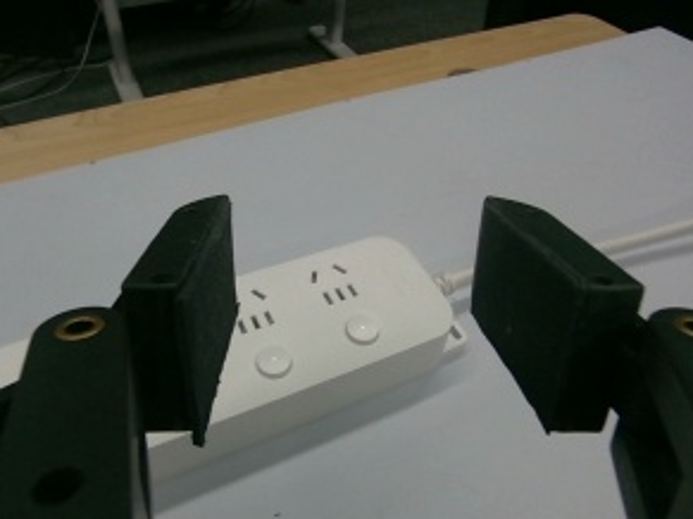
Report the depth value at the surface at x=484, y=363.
26.5 cm or so.

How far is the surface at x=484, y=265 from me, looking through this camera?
Close to 10.9 cm.

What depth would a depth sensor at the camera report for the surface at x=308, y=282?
It's roughly 24.5 cm from the lens.

